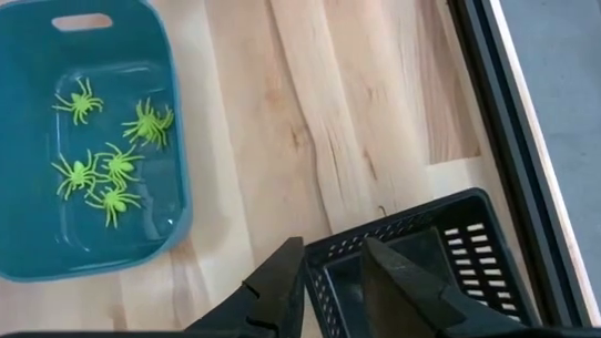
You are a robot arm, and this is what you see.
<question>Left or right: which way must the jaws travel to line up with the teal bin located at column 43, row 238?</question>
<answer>left</answer>
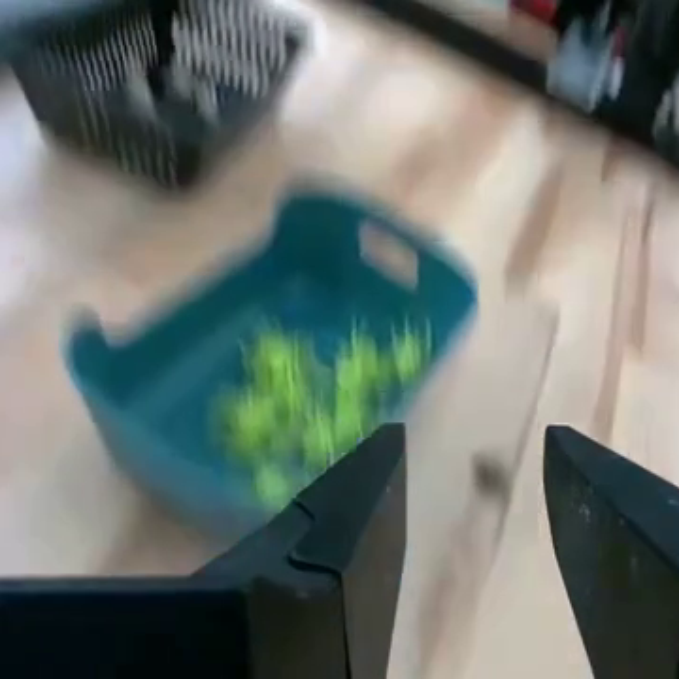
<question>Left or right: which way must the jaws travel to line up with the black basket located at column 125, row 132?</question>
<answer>left</answer>
